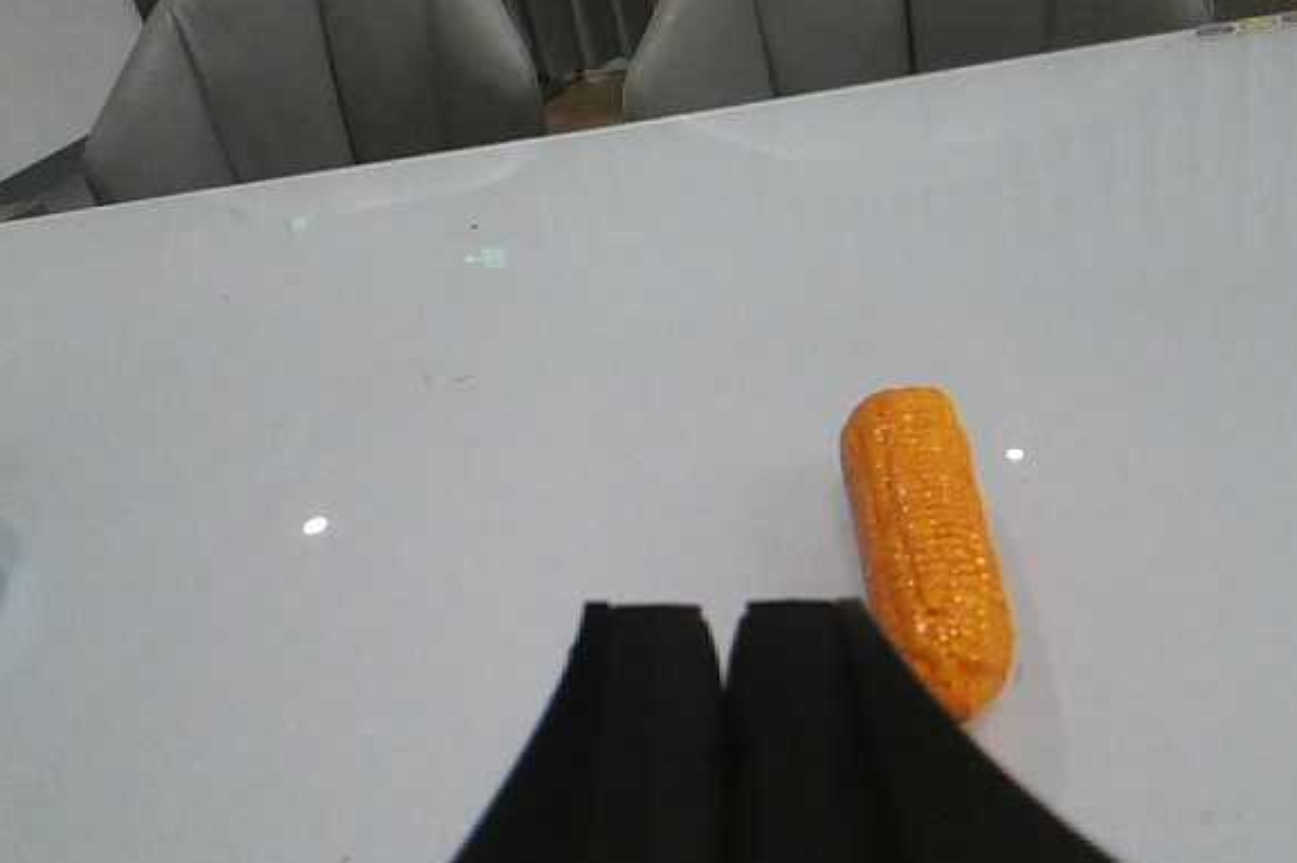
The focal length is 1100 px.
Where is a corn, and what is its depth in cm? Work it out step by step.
Position in the image: (927, 551)
Endpoints: (863, 570), (990, 539)
Size in pixels = √((990 - 863)² + (570 - 539)²) = 131 px
True size ≈ 3.8 cm
Distance from the camera = focal length × true size / size in pixels = 1100 × 3.8 / 131 = 31.9 cm
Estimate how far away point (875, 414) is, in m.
0.381
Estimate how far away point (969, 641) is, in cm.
29.8
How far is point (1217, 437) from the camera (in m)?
0.399
